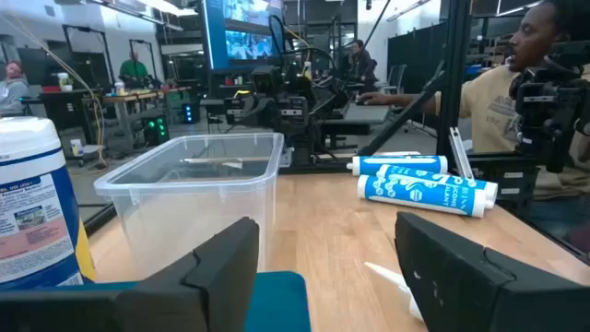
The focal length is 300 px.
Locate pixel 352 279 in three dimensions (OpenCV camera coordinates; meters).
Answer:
(0.070, 0.140, 0.377)

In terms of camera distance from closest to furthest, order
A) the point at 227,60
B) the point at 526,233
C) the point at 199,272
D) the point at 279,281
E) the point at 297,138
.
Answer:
the point at 199,272
the point at 279,281
the point at 526,233
the point at 297,138
the point at 227,60

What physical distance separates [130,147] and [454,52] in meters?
4.67

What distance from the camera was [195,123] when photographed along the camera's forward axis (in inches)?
222.85

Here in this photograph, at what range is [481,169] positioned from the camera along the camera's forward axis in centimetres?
75.1

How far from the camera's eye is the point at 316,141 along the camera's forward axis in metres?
0.79

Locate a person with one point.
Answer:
(492, 101)

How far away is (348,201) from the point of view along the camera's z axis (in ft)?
1.96

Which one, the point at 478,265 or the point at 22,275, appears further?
the point at 22,275

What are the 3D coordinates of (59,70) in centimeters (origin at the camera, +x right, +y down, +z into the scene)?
(-303.1, -125.5, 376.3)

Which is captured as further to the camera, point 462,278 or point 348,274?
point 348,274

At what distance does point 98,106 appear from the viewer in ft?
12.86

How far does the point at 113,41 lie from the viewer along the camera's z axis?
461.9 cm

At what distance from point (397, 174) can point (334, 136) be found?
61.0 cm

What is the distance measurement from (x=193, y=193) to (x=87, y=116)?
457.3 cm

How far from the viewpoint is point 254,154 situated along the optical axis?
1.721ft

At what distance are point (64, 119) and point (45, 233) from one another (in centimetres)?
448.8

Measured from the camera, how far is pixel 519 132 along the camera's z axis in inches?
31.01
